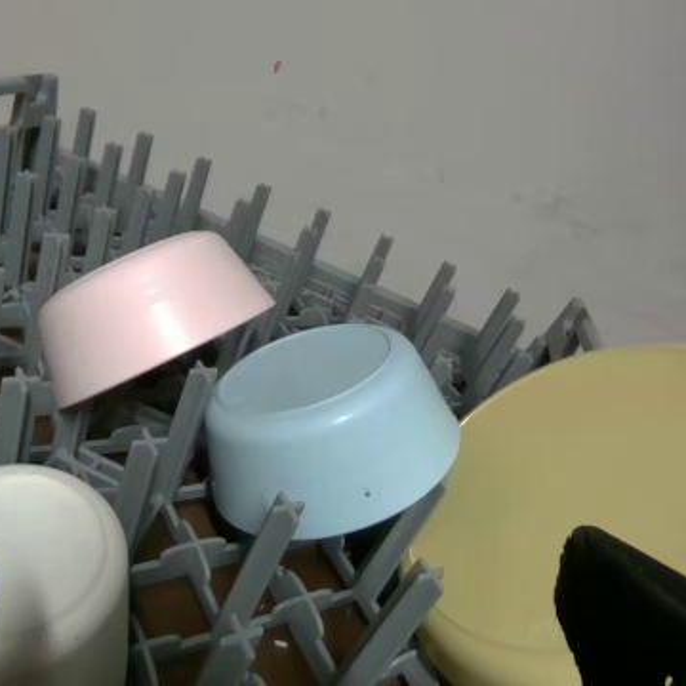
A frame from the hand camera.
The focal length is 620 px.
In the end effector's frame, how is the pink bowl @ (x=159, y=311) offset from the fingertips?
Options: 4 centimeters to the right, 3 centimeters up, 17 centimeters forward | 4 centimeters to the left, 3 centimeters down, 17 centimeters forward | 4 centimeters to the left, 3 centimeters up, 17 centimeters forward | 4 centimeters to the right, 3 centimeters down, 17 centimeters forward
4 centimeters to the left, 3 centimeters down, 17 centimeters forward
